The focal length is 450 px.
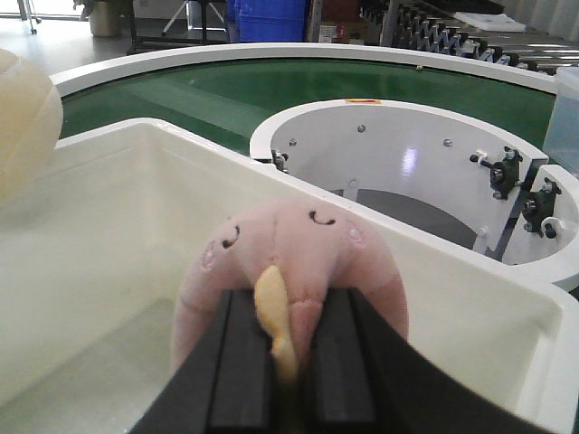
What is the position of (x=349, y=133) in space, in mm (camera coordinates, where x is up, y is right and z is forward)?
(171, 147, 1087)

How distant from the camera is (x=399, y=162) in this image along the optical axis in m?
1.11

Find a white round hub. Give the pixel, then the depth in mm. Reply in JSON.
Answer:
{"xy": [407, 171], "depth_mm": 1112}

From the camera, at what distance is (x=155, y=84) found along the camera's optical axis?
1.19 metres

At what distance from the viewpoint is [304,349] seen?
0.304 ft

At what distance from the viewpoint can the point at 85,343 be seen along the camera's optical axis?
1.431ft

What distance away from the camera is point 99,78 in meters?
1.15

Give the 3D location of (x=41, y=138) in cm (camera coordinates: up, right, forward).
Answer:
(4.5, -17.2, 31.1)

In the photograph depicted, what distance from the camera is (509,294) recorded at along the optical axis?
0.27 meters

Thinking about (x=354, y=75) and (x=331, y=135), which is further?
(x=354, y=75)

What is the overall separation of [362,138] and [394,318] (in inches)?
39.22

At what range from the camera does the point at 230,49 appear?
1.42m

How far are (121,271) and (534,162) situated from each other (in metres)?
0.78

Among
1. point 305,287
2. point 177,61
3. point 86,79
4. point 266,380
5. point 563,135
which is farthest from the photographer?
point 177,61

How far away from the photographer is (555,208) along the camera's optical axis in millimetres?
794

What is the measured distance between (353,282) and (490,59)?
2182 mm

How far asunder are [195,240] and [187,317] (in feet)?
1.09

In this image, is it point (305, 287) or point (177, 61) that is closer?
point (305, 287)
